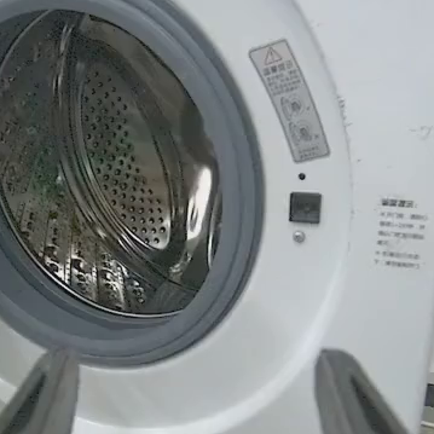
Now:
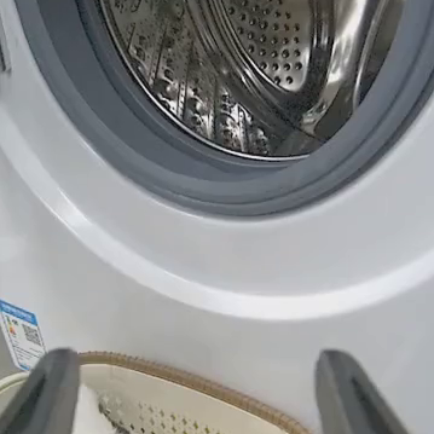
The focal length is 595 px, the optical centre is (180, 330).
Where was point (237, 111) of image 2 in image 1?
[115, 266]
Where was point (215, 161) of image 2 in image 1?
[101, 320]
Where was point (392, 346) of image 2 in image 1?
out of view
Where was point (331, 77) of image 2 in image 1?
[190, 235]
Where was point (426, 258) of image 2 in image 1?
[261, 391]
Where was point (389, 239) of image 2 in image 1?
[235, 379]
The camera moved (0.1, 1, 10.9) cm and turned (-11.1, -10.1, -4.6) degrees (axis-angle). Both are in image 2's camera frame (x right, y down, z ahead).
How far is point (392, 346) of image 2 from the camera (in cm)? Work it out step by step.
In image 1: out of view, so can't triangulate
Depth by eye: about 40.5 cm
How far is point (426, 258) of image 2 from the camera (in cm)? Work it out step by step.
In image 1: (261, 391)
Lens distortion: small
Without the rotation = (261, 391) rotated by (11.1, 10.1, 4.6) degrees = (371, 286)
Parallax in x = 371 - 426 = -55 px
Pixels from centre = 371 - 180 = 191 px
Depth = (focal length * move right - pixels from centre * move ahead) / parallax = (595 * 0.1 - 191 * 10.9) / (-55) = (59.5 - 2081.9) / (-55) = -2022.4 / (-55) = 36.8 cm
